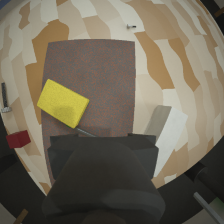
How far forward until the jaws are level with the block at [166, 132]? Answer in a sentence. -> The block at [166, 132] lies ahead of the gripper tips, along the gripper axis, by 4.4 cm.
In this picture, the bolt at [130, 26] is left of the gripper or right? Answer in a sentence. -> With the gripper as reference, the bolt at [130, 26] sits to the right.
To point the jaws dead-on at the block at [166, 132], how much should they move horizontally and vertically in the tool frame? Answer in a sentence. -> The lateral and vertical move bringing the gripper in line with the block at [166, 132] is 13.4 cm right and 1.5 cm down.
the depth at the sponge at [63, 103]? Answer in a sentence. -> From the viewpoint of this photo, the sponge at [63, 103] is 22.5 cm away.
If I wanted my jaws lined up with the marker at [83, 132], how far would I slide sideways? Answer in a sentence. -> Lining my fingers up with the marker at [83, 132] takes a sideways move of 4.8 cm left.
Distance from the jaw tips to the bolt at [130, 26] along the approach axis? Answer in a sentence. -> The gripper's remaining advance to be level with the bolt at [130, 26] is 9.5 cm.
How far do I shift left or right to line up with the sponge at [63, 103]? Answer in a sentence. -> To line the gripper up with the sponge at [63, 103], it needs to move 8.7 cm left.
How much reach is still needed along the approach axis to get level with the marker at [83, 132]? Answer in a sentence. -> To be level with the marker at [83, 132], the gripper must still advance 10.1 cm.
